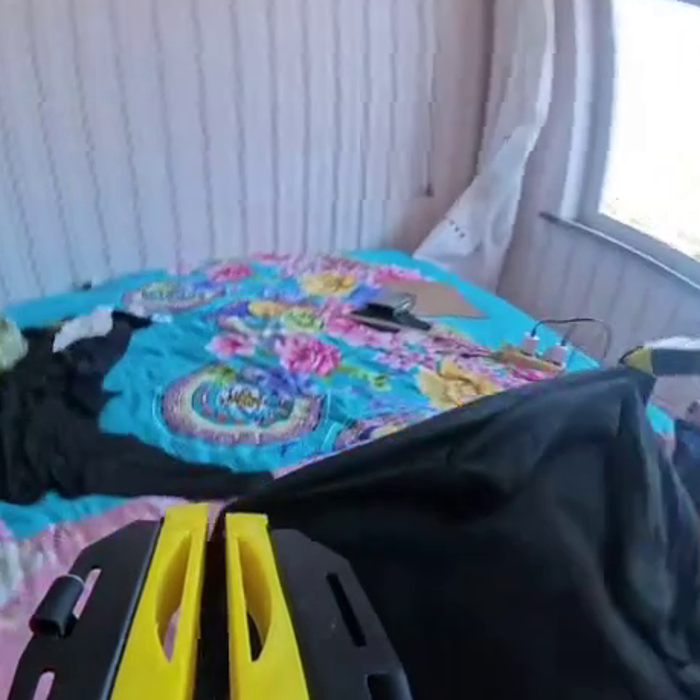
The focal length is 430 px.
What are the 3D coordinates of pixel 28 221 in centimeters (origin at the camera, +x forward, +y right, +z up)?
(126.9, -107.1, 55.7)

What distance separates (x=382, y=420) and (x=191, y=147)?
128.0 cm

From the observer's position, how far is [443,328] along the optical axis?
1.356 meters

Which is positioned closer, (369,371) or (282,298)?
(369,371)

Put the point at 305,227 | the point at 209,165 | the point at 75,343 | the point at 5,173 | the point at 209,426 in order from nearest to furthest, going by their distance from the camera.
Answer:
the point at 209,426 < the point at 75,343 < the point at 5,173 < the point at 209,165 < the point at 305,227

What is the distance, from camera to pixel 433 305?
1.519 metres

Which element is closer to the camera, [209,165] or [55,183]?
[55,183]

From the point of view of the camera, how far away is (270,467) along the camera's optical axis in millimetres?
681

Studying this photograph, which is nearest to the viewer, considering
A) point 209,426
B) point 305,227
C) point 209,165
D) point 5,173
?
point 209,426

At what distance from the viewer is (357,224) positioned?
79.66 inches

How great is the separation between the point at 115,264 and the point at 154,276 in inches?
6.87

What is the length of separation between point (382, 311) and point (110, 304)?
2.818 ft

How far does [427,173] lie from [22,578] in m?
2.211

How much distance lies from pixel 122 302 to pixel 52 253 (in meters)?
0.413

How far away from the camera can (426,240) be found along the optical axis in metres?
2.044

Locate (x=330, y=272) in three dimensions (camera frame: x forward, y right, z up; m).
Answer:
(1.683, -0.066, 0.295)

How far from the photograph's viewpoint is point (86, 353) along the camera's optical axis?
895 millimetres

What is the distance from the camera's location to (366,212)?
202.6 cm

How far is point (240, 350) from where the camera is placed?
105.2 cm

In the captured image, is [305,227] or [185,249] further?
[305,227]

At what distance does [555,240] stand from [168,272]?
1.743 meters

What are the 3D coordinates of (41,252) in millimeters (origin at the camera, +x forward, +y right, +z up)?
(1335, -1066, 446)

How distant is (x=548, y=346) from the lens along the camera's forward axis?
4.364ft
